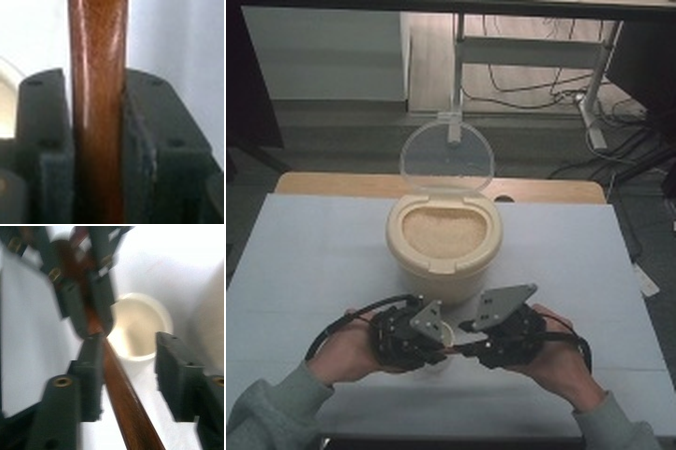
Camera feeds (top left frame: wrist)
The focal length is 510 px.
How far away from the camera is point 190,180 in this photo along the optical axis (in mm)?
78

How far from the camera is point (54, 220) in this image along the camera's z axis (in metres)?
0.077

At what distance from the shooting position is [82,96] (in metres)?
0.099

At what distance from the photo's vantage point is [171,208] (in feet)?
0.258

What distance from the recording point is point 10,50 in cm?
20.1

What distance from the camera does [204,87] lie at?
8.02 inches

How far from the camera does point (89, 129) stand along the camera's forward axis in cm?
9.8

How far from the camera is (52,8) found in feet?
0.680

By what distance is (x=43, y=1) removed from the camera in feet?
0.681
